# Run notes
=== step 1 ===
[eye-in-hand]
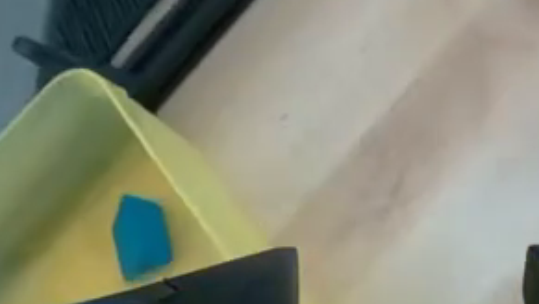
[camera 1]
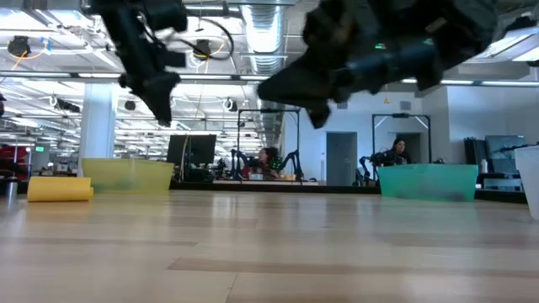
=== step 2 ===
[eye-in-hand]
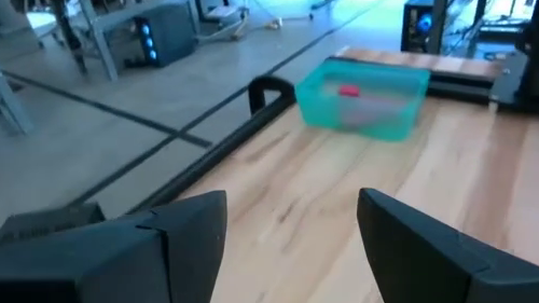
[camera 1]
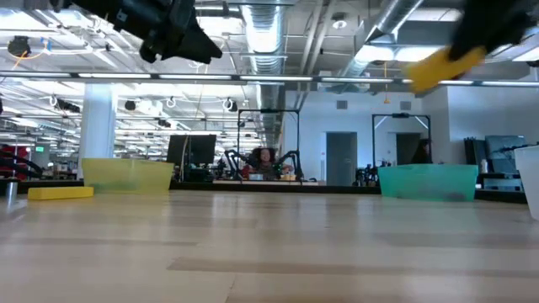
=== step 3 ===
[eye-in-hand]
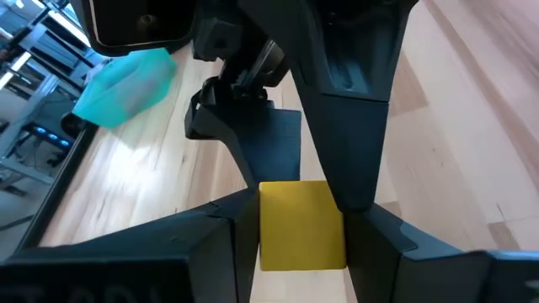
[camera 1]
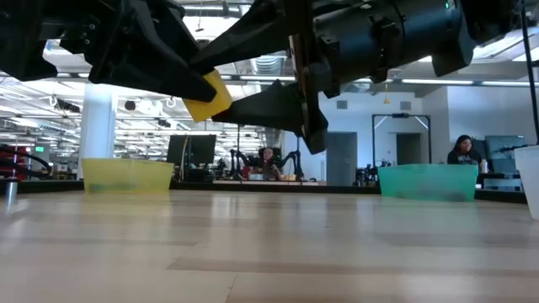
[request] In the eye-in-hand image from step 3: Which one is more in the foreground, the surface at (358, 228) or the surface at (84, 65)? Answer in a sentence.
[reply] Between the surface at (358, 228) and the surface at (84, 65), the lens is nearest to the surface at (358, 228).
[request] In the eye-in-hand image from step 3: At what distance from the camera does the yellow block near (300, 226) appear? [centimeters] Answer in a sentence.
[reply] Along the camera's viewing axis, the yellow block near (300, 226) is 10 cm out.
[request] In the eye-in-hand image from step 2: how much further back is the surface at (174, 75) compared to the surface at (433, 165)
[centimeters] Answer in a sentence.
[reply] The depth gap between the surface at (433, 165) and the farther surface at (174, 75) is 286 cm.
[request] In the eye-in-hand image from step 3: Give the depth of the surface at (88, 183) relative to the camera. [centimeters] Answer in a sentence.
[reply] Seen from the camera, the surface at (88, 183) lies at a depth of 47 cm.
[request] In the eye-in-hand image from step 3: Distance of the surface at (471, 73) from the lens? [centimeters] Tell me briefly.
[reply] The depth of the surface at (471, 73) is 22 cm.
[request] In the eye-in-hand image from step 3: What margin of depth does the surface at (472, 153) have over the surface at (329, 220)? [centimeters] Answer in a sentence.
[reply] Relative to the surface at (329, 220), the surface at (472, 153) is further back by 9 cm.
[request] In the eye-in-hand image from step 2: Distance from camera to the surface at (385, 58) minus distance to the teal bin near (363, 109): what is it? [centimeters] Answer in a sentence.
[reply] The depth of the surface at (385, 58) exceeds that of the teal bin near (363, 109) by 26 cm.
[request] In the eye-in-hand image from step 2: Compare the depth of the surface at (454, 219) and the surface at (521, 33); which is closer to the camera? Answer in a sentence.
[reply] Looking at the surface at (454, 219) and the surface at (521, 33), what sits nearer the lens is the surface at (454, 219).
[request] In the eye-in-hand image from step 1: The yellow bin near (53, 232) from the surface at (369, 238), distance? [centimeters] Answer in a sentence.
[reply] Between the yellow bin near (53, 232) and the surface at (369, 238), the distance is 17 cm.
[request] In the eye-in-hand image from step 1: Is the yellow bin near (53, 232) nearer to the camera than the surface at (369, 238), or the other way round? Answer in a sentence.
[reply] Between the surface at (369, 238) and the yellow bin near (53, 232), the lens is nearest to the surface at (369, 238).
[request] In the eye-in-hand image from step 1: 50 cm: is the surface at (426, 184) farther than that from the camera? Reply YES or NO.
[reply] NO.
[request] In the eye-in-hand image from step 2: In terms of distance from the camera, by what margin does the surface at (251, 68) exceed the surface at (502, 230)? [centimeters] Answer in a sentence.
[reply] The range offset of the surface at (251, 68) beyond the surface at (502, 230) is 285 cm.
